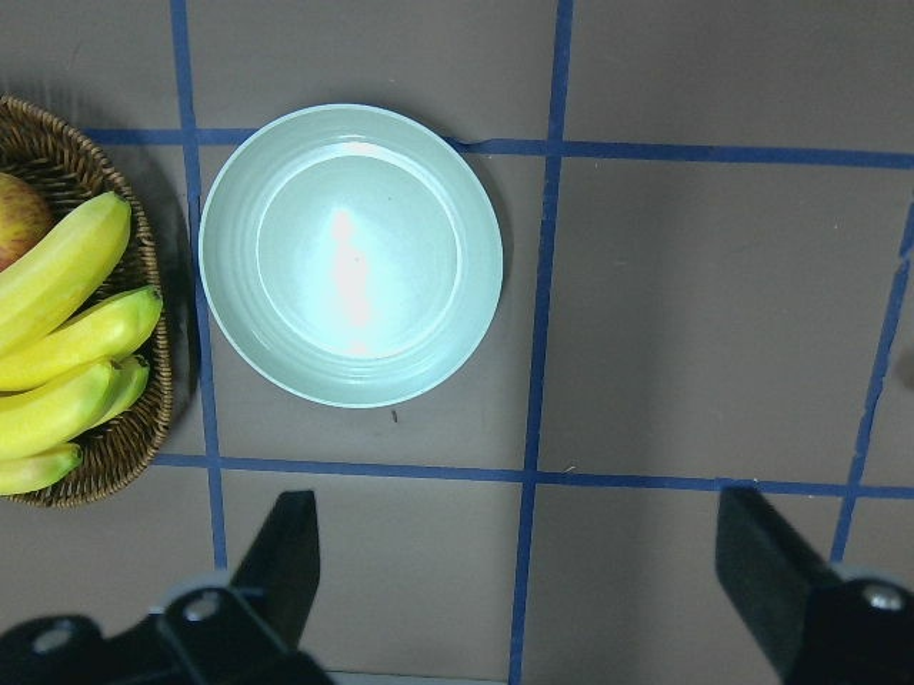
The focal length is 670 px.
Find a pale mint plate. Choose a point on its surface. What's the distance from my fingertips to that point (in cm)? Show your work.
Where the fingertips would meet: pixel (516, 502), depth ≈ 15.9 cm
Pale mint plate: pixel (350, 239), depth ≈ 44.7 cm
Ahead = object depth - fingertip depth = 44.7 - 15.9 = 28.8 cm
Right of the fingertips ≈ -9.0 cm
Down from the fingertips ≈ -10.6 cm
Total distance = sqrt(ahead^2 + right^2 + down^2) = sqrt(28.8^2 + (-9.0)^2 + (-10.6)^2) = 32.0 cm
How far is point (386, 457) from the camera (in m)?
0.501
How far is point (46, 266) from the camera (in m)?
0.386
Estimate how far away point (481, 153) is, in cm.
43.3
